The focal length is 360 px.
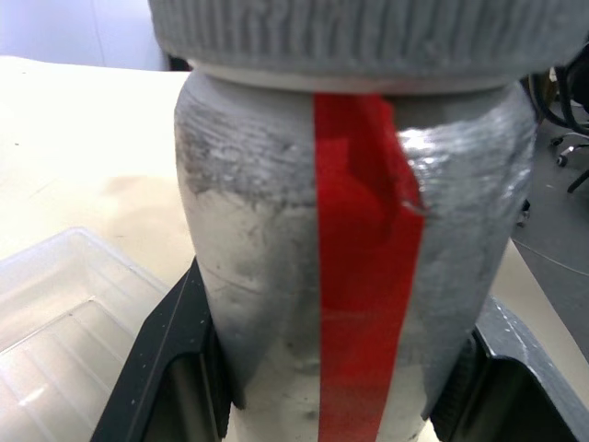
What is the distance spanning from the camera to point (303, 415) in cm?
6.2

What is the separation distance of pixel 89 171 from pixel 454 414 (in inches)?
15.93

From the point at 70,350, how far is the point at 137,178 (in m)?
0.20

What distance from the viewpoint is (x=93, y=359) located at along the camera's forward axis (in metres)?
0.21

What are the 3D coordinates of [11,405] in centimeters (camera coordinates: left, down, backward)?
(14.7, 9.6, -18.5)

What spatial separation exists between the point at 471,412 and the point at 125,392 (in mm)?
58

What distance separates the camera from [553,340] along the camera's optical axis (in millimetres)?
235

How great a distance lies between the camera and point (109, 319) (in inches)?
8.88

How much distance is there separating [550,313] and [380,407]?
0.26 metres

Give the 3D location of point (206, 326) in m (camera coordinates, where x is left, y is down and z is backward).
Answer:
(0.015, 0.018, -0.062)

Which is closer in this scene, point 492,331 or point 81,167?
point 492,331

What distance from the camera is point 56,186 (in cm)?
35.2

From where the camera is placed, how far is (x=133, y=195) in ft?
1.12

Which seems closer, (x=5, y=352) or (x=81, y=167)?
(x=5, y=352)

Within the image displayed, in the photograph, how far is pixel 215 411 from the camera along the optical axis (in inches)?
2.55

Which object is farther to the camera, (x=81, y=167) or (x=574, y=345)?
(x=81, y=167)

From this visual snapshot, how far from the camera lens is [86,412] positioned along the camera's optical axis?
0.18 metres

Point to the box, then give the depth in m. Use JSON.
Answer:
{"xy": [64, 323], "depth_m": 0.223}
